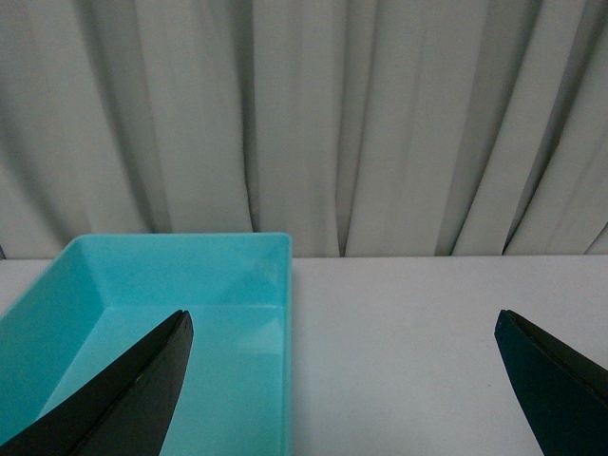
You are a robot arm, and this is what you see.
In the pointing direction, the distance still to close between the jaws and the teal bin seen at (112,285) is 28.2 centimetres.
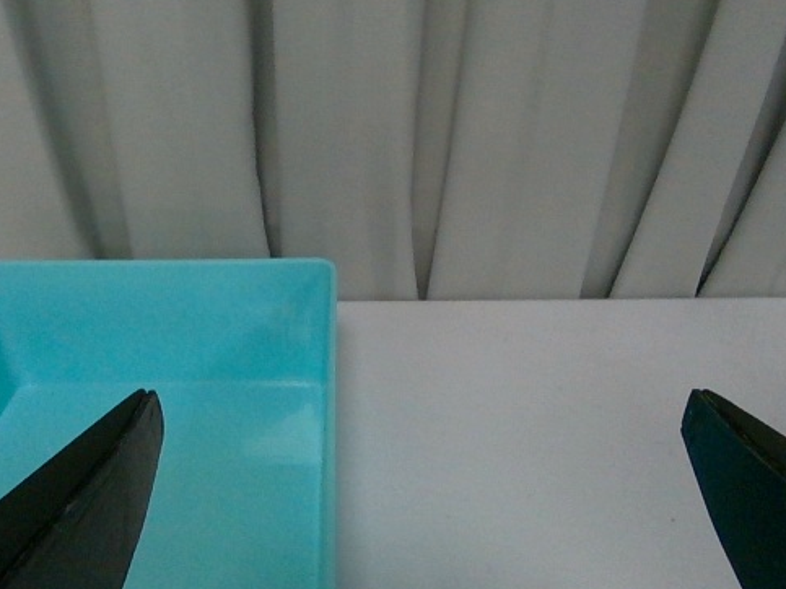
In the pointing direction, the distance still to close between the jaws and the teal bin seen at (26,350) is 28.4 centimetres.
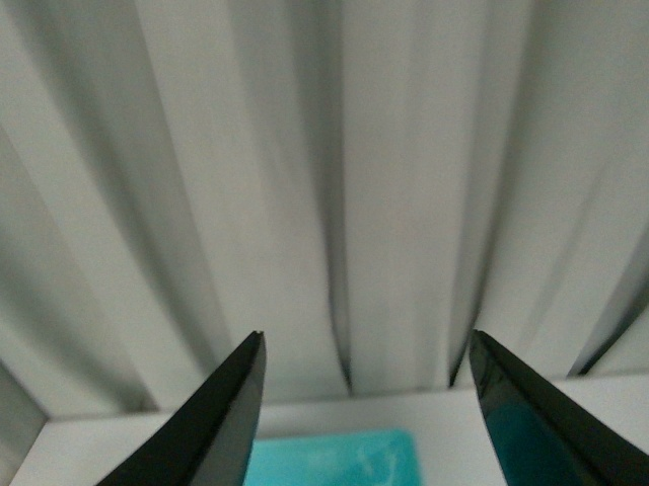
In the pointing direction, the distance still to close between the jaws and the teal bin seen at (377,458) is 14.2 centimetres.
